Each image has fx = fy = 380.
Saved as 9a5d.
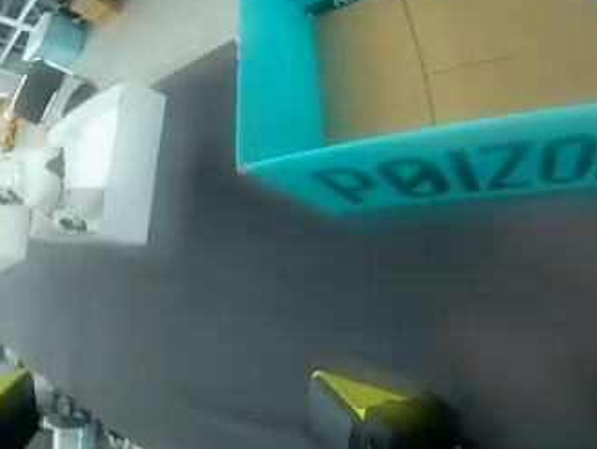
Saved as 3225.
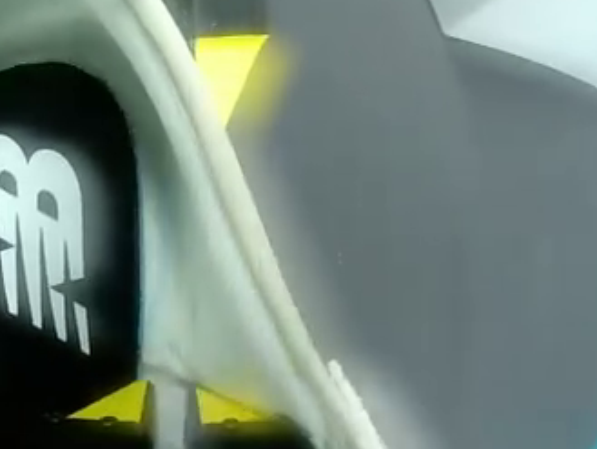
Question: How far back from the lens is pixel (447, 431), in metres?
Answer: 0.172

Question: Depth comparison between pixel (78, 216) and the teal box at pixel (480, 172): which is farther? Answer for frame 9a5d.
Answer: pixel (78, 216)

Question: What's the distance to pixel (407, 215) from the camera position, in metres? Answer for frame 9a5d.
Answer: 0.393

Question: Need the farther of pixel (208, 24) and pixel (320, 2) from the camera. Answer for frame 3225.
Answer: pixel (320, 2)

